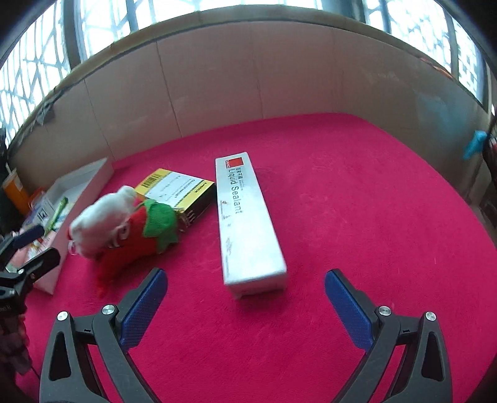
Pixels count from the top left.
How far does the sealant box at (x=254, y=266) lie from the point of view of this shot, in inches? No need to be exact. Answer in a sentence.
From the lens, the sealant box at (x=254, y=266) is about 5 inches away.
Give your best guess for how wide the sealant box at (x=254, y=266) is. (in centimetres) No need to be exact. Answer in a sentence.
For the sealant box at (x=254, y=266), the width is 4 centimetres.
